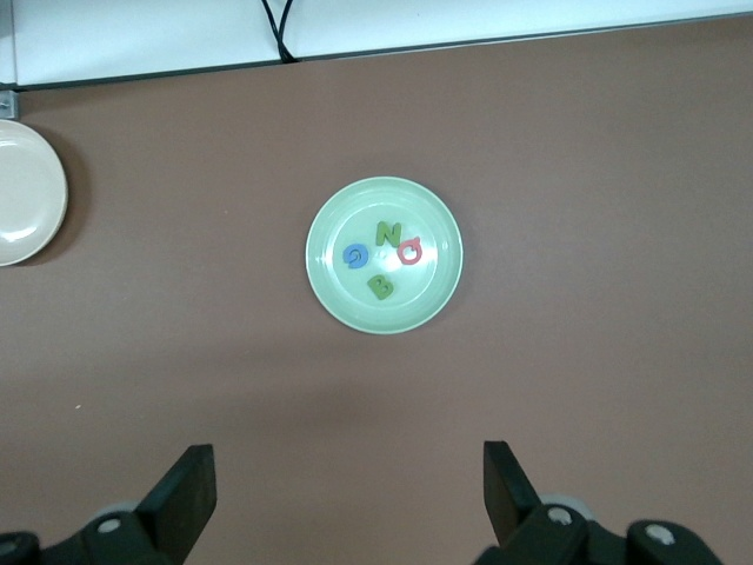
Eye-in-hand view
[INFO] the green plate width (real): 19.7 cm.
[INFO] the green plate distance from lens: 59.4 cm.
